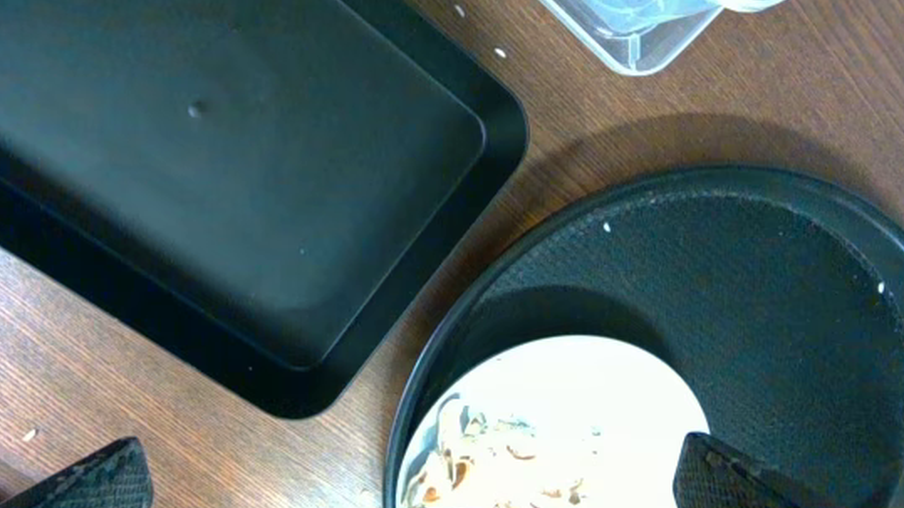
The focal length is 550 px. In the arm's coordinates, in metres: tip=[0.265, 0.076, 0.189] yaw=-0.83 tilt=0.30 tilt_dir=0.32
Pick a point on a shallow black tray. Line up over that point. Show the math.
Shallow black tray: pixel (242, 146)
Spot straight below the gripper: (371, 267)
Offset right in the picture ~ -0.064 m
Offset up in the picture ~ 0.062 m
Picture right, in the arm's axes = (cos(yaw), sin(yaw)) = (cos(-0.83), sin(-0.83)) = (0.675, -0.738)
Picture up, in the arm's axes = (-sin(yaw), cos(yaw)) = (0.738, 0.675)
Move = offset right * picture right + offset up * picture up = -0.064 * (0.675, -0.738) + 0.062 * (0.738, 0.675) = (0.003, 0.089) m
New position = tip + move = (0.265, 0.076) + (0.003, 0.089) = (0.268, 0.165) m
Distance to move = sqrt(0.003**2 + 0.089**2) = 0.089 m
Lined up before moving (within 0.02 m)? 0.089 >= 0.02, so no
